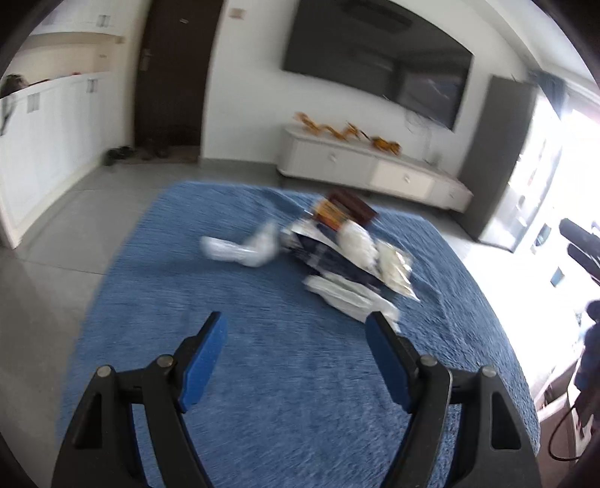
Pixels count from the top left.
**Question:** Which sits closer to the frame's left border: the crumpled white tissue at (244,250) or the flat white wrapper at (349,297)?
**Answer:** the crumpled white tissue

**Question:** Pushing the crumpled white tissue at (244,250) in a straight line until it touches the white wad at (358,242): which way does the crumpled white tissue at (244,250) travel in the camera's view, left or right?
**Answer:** right

